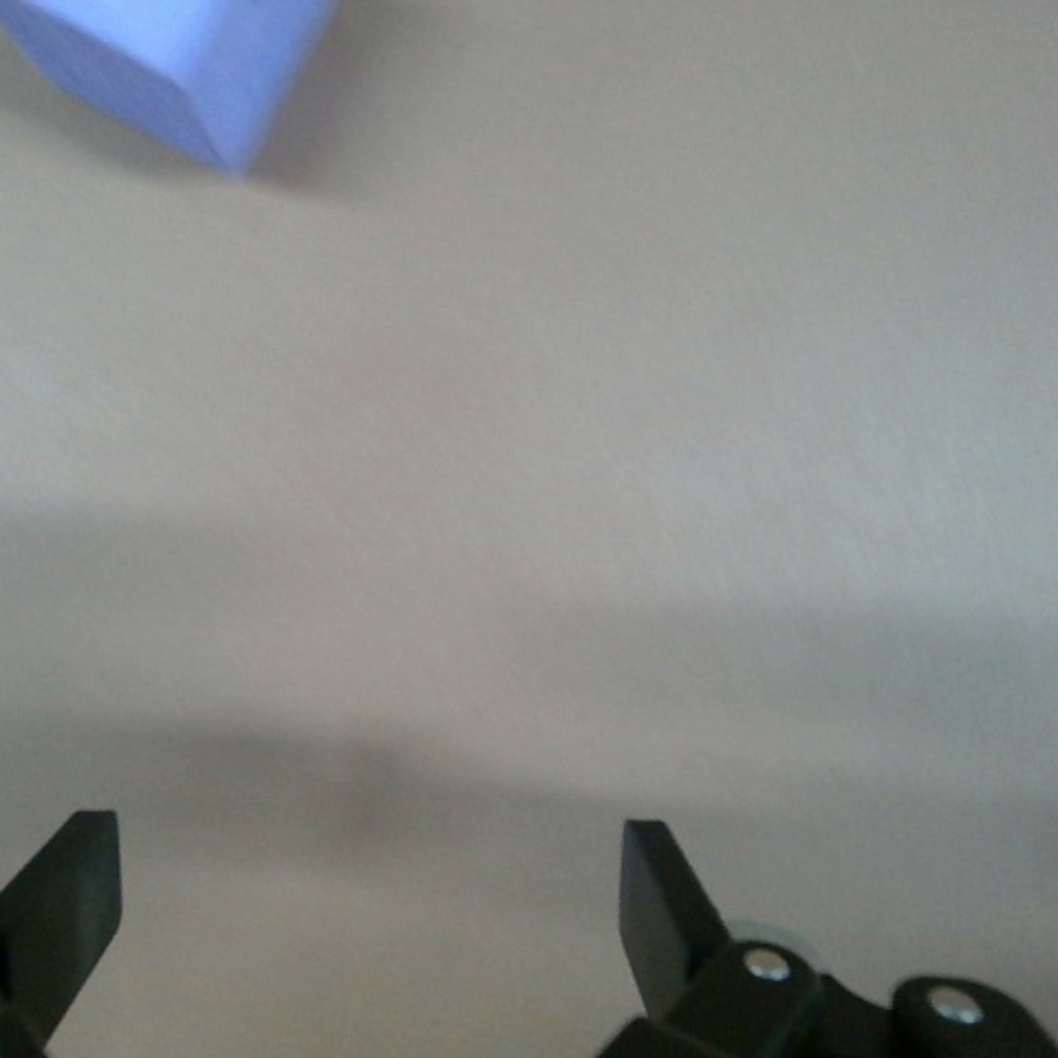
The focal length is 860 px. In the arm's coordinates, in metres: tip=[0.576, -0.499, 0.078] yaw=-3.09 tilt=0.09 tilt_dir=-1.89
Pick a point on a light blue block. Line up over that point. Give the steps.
Light blue block: pixel (195, 71)
Where the gripper would land: (382, 751)
Offset right in the picture ≈ -0.035 m
Offset up in the picture ≈ 0.166 m
Picture right, in the arm's axes = (cos(yaw), sin(yaw)) = (cos(-3.09), sin(-3.09)) = (-0.999, -0.052)
Picture up, in the arm's axes = (-sin(yaw), cos(yaw)) = (0.052, -0.999)
Move = offset right × picture right + offset up × picture up = -0.035 × (-0.999, -0.052) + 0.166 × (0.052, -0.999) = (0.044, -0.164) m
New position = tip + move = (0.576, -0.499) + (0.044, -0.164) = (0.620, -0.663) m
Length of the move = √(0.044² + (-0.164)²) = 0.170 m
Lined up already (within 0.02 m)? 0.170 ≥ 0.02, so no
